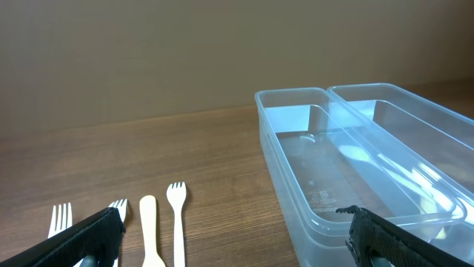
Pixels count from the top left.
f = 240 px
Operator: To bring the thin white plastic utensil at 150,238 within the gripper's grasp, should the gripper travel toward the camera image's left side?
Robot: yes
Operator: To drop the container at 336,169 out of the shot soonest, which way should the camera pan, left or right?
Robot: left
